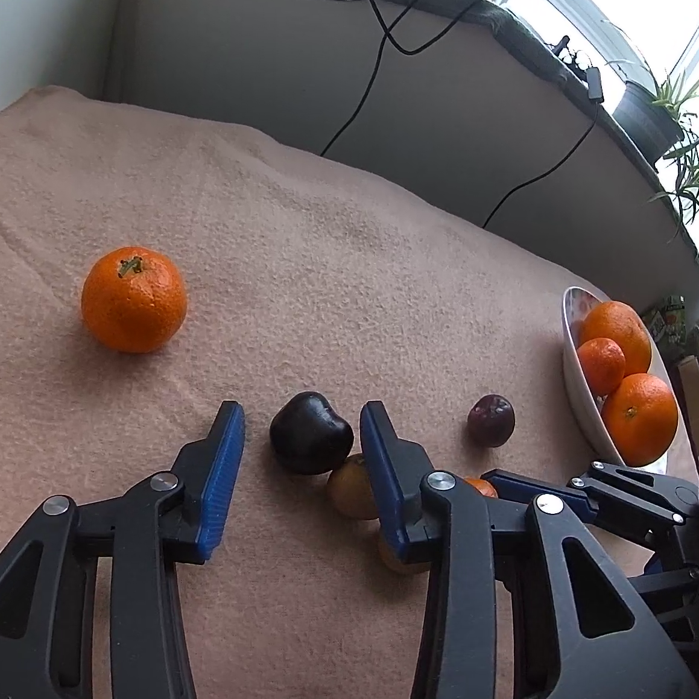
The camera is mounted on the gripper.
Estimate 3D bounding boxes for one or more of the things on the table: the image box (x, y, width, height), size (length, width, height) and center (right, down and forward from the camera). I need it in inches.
black round fruit: [270, 391, 84, 84], [1.0, 0.8, 0.7], [-0.5, 1.2, 4.7] in

